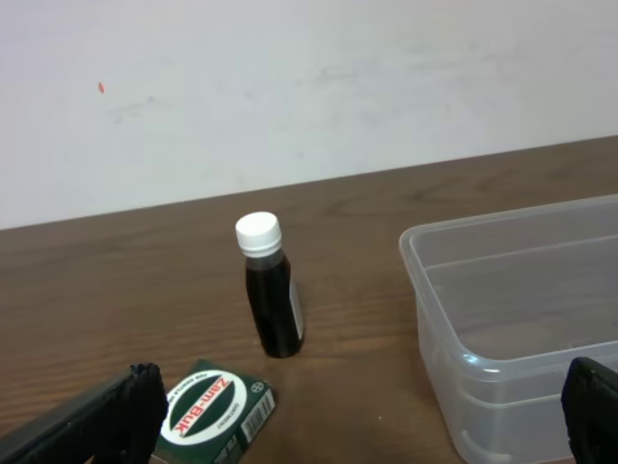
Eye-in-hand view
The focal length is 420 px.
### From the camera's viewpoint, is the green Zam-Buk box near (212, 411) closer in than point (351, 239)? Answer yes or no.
Yes.

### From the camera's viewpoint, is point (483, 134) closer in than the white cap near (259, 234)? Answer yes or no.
No.

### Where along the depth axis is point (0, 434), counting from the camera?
32.7 cm.

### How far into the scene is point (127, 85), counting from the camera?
55.2 cm.

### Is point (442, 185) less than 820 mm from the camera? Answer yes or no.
Yes.

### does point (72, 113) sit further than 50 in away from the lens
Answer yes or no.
No.

